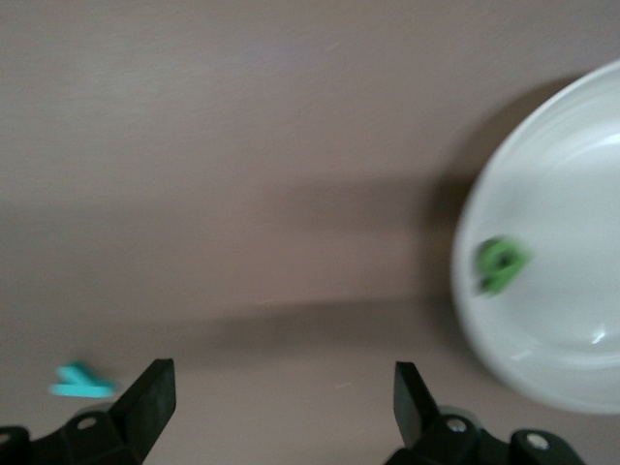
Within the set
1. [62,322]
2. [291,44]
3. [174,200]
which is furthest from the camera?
[62,322]

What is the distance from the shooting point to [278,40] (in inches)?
7.74

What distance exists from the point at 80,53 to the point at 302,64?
120mm

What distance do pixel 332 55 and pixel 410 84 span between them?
1.74 inches

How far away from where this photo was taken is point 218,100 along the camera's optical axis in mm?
204

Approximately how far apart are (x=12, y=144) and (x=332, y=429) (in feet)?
0.869

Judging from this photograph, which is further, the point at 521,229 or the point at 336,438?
the point at 336,438

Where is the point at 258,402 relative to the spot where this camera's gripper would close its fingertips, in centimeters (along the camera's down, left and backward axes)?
(5.3, 2.6, -8.7)

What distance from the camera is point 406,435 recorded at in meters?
0.127

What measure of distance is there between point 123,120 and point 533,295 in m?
0.258

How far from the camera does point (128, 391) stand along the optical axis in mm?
123

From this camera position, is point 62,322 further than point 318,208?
Yes

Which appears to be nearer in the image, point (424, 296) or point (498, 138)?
point (498, 138)

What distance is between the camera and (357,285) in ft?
0.750

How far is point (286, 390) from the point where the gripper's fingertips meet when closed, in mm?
95

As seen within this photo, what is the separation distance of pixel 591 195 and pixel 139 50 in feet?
0.855

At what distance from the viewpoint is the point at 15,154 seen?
0.213m

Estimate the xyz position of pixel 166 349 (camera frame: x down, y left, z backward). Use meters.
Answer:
(0.075, 0.095, -0.242)

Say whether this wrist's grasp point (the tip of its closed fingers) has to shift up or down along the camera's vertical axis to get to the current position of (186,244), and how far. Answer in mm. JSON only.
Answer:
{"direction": "up", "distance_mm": 53}

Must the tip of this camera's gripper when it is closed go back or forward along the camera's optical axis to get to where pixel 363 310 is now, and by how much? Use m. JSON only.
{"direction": "forward", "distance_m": 0.069}

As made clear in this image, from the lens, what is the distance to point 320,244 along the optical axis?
0.223m

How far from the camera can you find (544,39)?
0.194 metres

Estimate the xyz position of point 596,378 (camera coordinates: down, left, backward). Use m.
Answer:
(0.088, -0.174, -0.227)

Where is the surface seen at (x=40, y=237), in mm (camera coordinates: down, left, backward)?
(2, 165, -225)

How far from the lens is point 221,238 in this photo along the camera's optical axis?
0.223 metres

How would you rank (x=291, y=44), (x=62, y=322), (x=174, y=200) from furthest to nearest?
(x=62, y=322) > (x=174, y=200) > (x=291, y=44)

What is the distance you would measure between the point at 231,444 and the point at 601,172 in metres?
0.287
